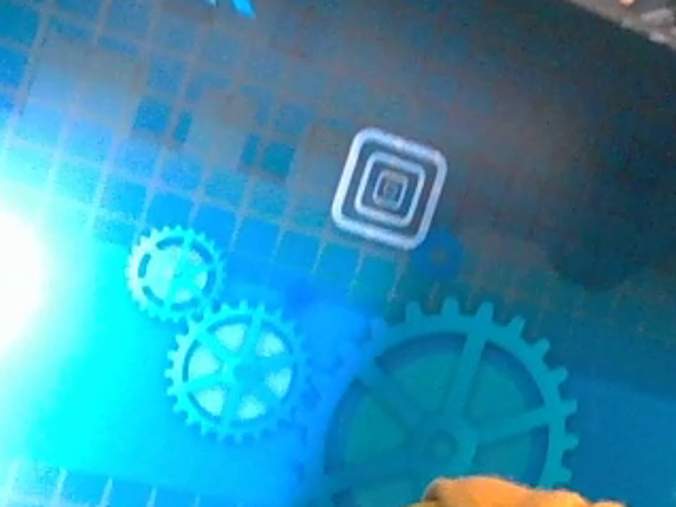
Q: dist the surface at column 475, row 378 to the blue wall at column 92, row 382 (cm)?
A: Looks like 33.8 centimeters.
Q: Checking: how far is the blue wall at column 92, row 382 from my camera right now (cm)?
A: Its depth is about 71.0 centimeters.
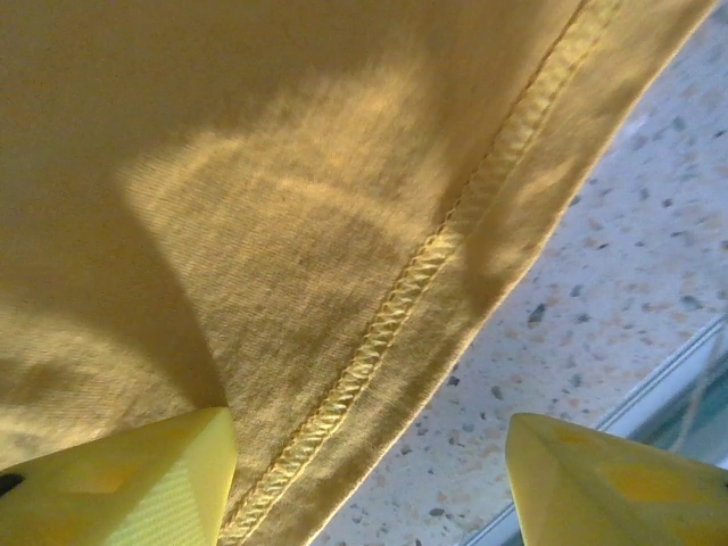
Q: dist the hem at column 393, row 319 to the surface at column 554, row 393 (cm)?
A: Looks like 4.1 centimeters.
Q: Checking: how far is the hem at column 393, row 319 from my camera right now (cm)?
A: Its depth is about 9.3 centimeters.
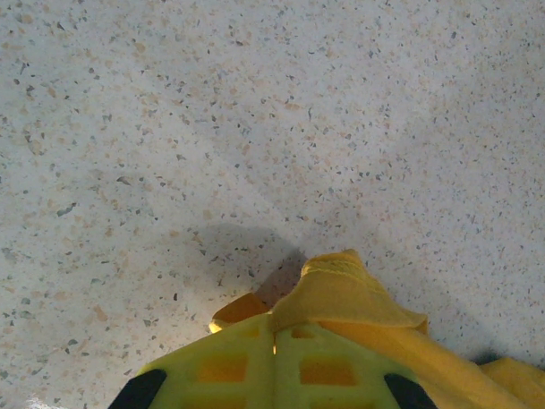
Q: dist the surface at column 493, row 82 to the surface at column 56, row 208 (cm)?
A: Looks like 27.2 centimeters.
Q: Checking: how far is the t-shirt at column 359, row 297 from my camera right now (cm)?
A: Its depth is about 16.1 centimeters.
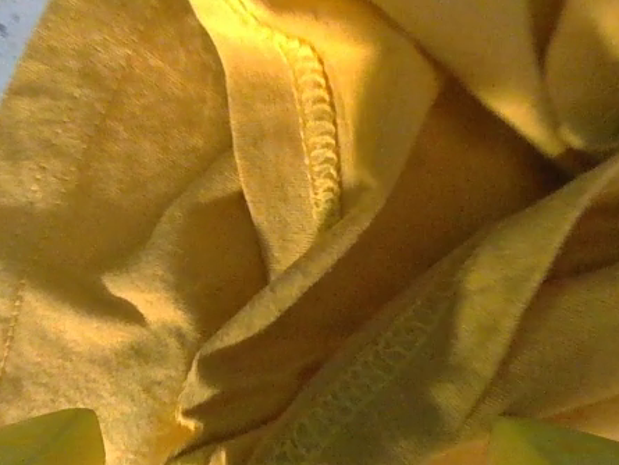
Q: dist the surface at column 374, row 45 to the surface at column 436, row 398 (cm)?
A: Looks like 6.2 centimeters.
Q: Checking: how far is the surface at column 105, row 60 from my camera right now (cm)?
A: Its depth is about 11.5 centimeters.
